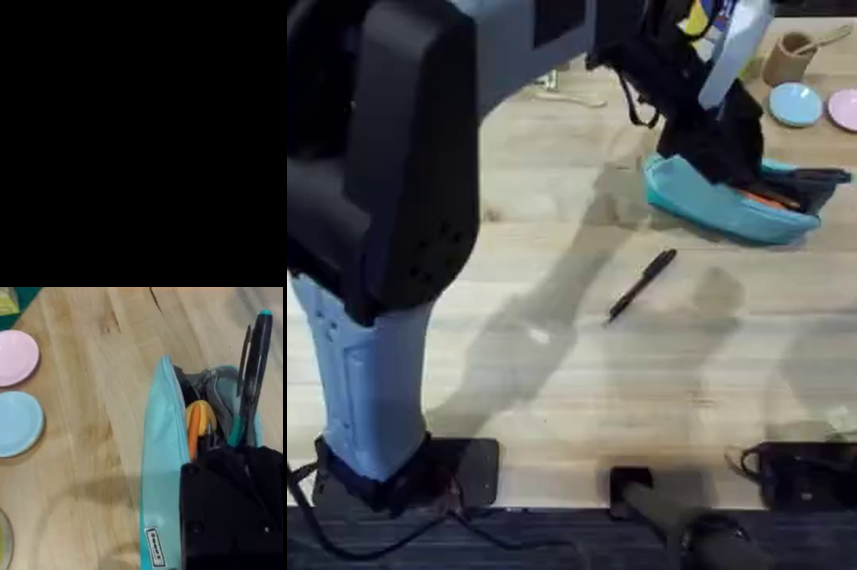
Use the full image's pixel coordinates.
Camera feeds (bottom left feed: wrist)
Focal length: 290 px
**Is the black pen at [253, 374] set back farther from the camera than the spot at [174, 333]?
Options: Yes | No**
No

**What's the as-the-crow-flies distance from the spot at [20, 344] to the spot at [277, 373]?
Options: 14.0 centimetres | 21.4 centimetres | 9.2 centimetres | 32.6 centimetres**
32.6 centimetres

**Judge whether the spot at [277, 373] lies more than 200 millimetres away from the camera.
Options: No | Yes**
Yes

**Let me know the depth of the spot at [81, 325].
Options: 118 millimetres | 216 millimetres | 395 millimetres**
395 millimetres

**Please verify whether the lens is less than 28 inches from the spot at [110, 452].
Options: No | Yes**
Yes

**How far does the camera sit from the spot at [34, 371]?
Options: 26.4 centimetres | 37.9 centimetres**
37.9 centimetres

